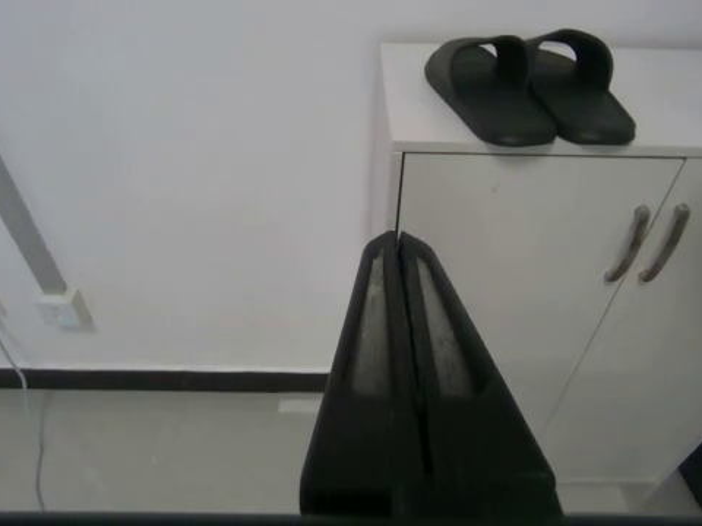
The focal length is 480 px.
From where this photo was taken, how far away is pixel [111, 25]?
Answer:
54.0 cm.
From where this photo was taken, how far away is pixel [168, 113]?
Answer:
60.1 cm.
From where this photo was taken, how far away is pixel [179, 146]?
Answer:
62.7 cm.
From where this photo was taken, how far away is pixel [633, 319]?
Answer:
48.4 cm.
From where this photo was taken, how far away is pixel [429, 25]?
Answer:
54.7 cm.
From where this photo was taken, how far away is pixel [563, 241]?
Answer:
41.4 cm.
